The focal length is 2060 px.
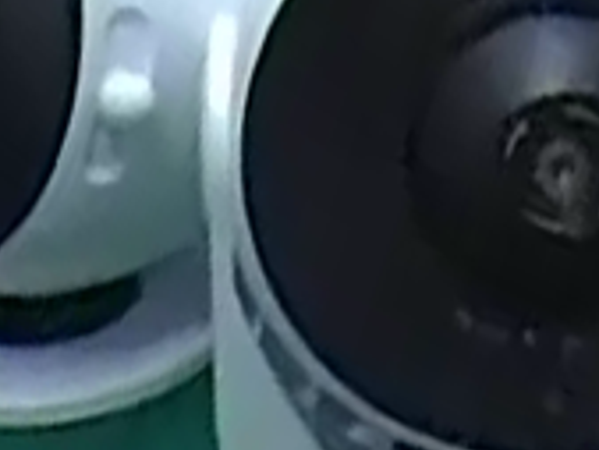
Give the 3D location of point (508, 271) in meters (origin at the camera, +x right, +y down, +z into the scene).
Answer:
(0.033, 0.007, 0.322)

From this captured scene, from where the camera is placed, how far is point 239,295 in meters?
0.34

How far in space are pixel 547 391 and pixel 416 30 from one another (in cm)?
6.1

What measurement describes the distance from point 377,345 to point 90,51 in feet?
0.24

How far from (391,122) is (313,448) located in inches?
2.36

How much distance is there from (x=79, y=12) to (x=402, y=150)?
62 mm

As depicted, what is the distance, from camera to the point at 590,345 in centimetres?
32.7

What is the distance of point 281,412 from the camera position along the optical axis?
1.155 ft

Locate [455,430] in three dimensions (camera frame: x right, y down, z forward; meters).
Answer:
(0.025, 0.033, 0.331)

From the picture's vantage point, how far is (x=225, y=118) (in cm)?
32.6

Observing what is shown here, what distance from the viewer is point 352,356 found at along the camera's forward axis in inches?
12.98

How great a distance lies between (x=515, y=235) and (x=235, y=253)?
48 mm

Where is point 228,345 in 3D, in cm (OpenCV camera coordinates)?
(-1.2, 2.0, 34.7)

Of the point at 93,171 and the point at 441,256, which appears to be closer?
the point at 441,256

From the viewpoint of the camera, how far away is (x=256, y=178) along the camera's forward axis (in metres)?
0.33

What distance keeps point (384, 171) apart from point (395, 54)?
0.74 inches

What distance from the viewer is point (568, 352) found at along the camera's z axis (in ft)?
1.07

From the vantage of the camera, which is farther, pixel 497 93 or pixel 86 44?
pixel 86 44

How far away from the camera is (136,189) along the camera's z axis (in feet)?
1.20

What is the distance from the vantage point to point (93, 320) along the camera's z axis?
1.353 feet
